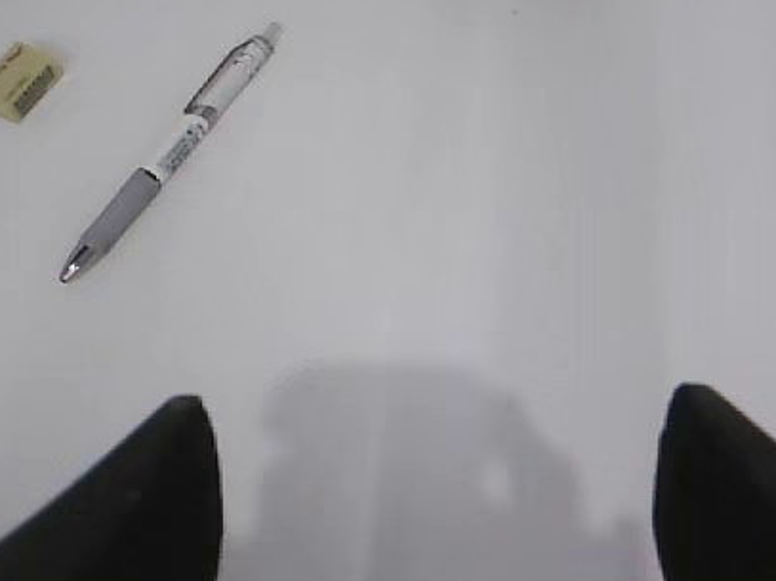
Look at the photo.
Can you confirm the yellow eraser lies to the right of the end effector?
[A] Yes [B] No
[B]
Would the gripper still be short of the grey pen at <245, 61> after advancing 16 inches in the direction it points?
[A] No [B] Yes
[A]
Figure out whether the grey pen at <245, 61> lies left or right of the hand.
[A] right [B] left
[B]
